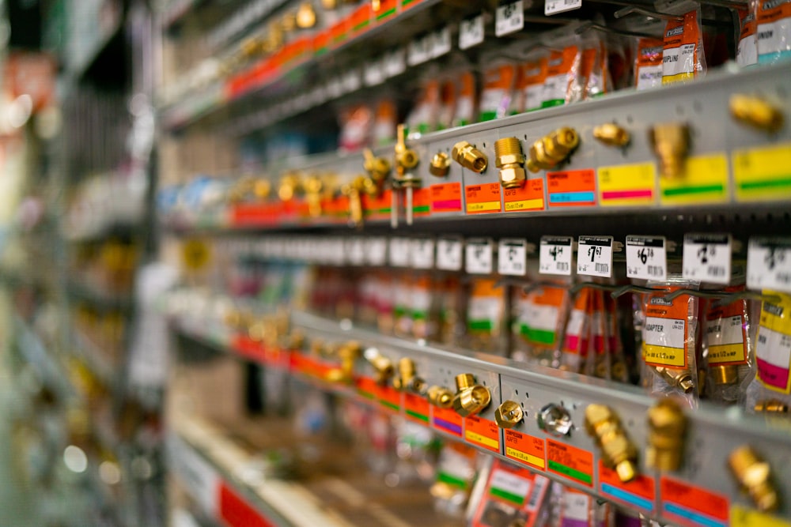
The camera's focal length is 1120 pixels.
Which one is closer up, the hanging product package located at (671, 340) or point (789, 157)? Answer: point (789, 157)
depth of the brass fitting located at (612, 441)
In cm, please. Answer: around 97.8 centimeters
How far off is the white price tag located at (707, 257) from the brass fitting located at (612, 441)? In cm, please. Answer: around 18.0 centimeters
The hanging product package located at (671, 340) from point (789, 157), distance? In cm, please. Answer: around 30.1 centimeters
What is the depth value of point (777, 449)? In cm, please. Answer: around 86.2 centimeters
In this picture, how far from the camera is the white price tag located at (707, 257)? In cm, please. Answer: around 96.2 centimeters
